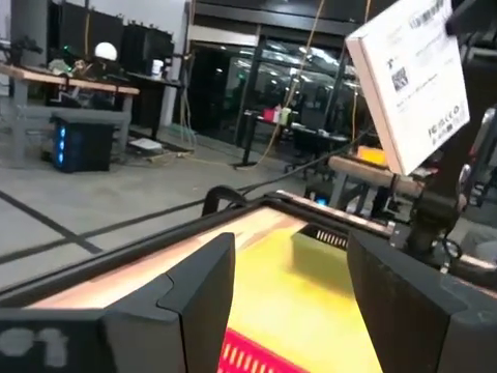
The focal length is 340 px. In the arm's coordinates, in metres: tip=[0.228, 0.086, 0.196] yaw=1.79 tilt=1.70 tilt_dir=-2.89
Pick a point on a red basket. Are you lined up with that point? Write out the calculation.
Red basket: pixel (245, 357)
Spot straight below the gripper: below the picture
Gap right in the picture: about 0.013 m
Gap up in the picture: about 0.136 m
Picture right, in the arm's axes = (cos(yaw), sin(yaw)) = (cos(1.79), sin(1.79)) = (-0.217, 0.976)
Picture up, in the arm's axes = (-sin(yaw), cos(yaw)) = (-0.976, -0.217)
Move = gap right * picture right + gap up * picture up = 0.013 * (-0.217, 0.976) + 0.136 * (-0.976, -0.217) = (-0.136, -0.017) m
Goal = tip + move = (0.228, 0.086) + (-0.136, -0.017) = (0.092, 0.069) m
Distance to move = sqrt((-0.136)^2 + (-0.017)^2) = 0.137 m
Lined up (within 0.02 m)? 0.137 >= 0.02, so no
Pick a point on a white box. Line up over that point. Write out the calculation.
White box: pixel (402, 48)
Spot straight below the gripper: below the picture
Gap right in the picture: about 0.058 m
Gap up in the picture: about 0.137 m
Picture right, in the arm's axes = (cos(yaw), sin(yaw)) = (cos(1.79), sin(1.79)) = (-0.217, 0.976)
Picture up, in the arm's axes = (-sin(yaw), cos(yaw)) = (-0.976, -0.217)
Move = gap right * picture right + gap up * picture up = 0.058 * (-0.217, 0.976) + 0.137 * (-0.976, -0.217) = (-0.146, 0.027) m
Goal = tip + move = (0.228, 0.086) + (-0.146, 0.027) = (0.082, 0.113) m
Distance to move = sqrt((-0.146)^2 + 0.027^2) = 0.148 m
Lined up to begin with (within 0.02 m)? 0.148 >= 0.02, so no
